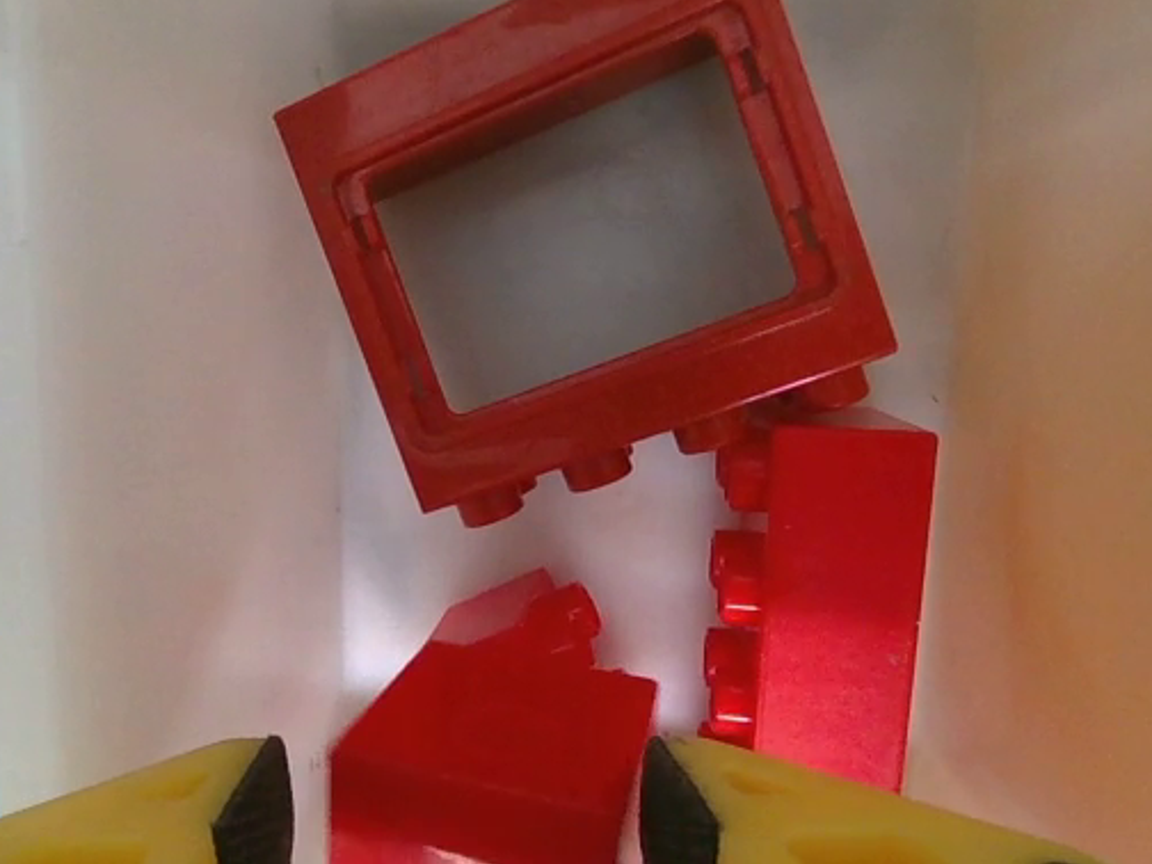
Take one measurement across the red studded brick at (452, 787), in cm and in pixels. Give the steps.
Real size ≈ 3.1 cm
Edge pixels: (330, 787), (631, 787)
Apparent size = 631 - 330 = 301 px
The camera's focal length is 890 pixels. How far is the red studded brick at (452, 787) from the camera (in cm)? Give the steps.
Distance = focal length · real size / apparent size = 890 · 3.1 / 301 = 9.2 cm
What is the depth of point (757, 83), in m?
0.106
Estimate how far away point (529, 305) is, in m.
0.147
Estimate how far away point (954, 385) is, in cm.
13.5
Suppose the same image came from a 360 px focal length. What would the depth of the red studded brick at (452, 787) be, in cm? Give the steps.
Distance = focal length · real size / apparent size = 360 · 3.1 / 301 = 3.7 cm
